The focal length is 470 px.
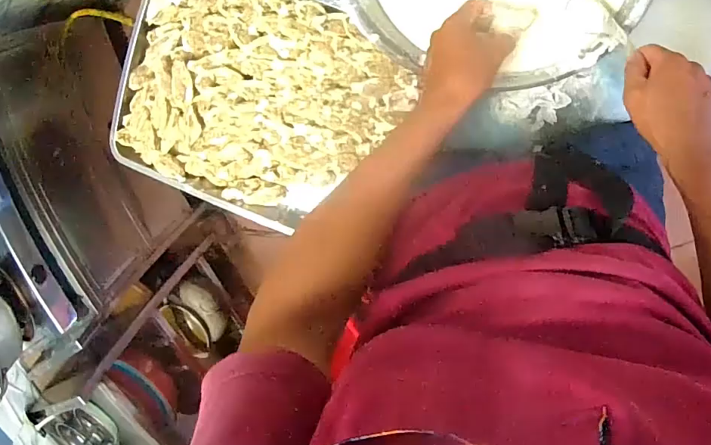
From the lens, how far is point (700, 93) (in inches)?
12.31

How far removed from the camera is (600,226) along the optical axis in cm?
32.0

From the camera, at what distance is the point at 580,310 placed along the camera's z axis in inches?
10.38

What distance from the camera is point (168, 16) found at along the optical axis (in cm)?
61.4

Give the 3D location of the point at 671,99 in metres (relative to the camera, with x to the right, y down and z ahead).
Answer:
(0.262, -0.114, 0.322)

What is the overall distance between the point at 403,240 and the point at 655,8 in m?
0.468

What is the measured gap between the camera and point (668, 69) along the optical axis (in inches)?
12.59

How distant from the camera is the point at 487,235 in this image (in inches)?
13.59

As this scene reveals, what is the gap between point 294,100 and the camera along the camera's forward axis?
2.091 feet

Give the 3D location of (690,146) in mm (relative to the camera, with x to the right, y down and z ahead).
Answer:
(280, -73, 318)

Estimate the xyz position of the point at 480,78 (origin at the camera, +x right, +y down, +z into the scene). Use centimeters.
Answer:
(11.5, -14.1, 42.7)

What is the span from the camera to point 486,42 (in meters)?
0.437

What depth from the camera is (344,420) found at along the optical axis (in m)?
0.237
